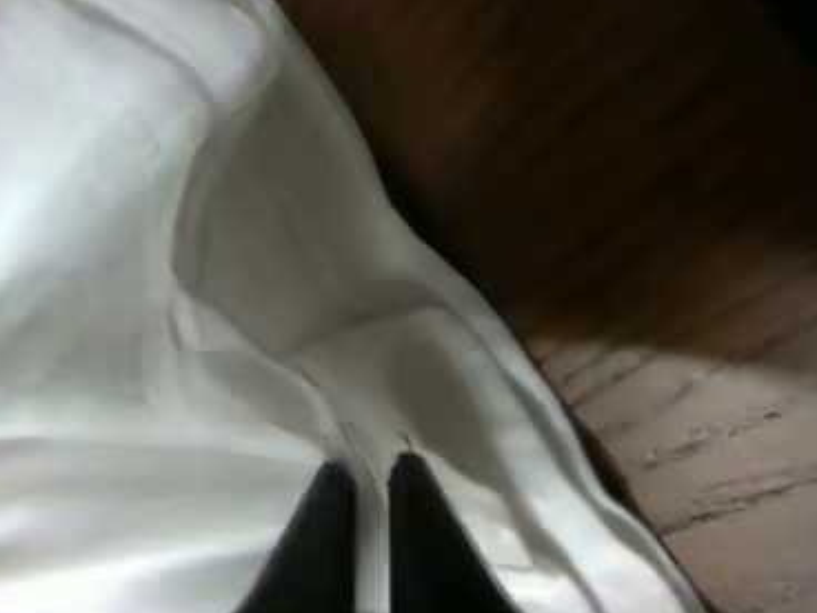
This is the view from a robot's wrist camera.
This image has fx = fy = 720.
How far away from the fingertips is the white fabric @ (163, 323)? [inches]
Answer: Approximately 2.6in.
